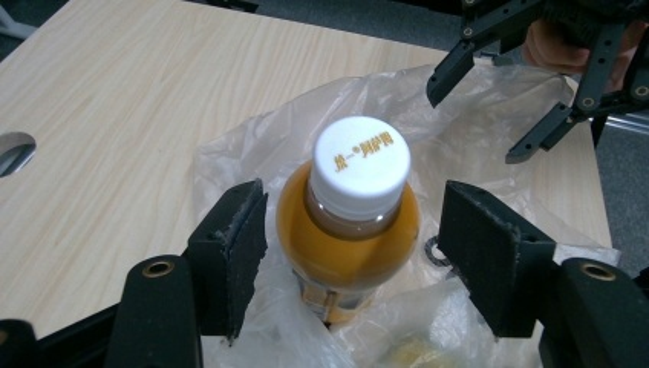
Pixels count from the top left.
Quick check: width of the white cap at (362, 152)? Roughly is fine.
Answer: 3 centimetres
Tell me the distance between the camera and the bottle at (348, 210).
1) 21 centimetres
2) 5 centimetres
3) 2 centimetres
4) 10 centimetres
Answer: 4
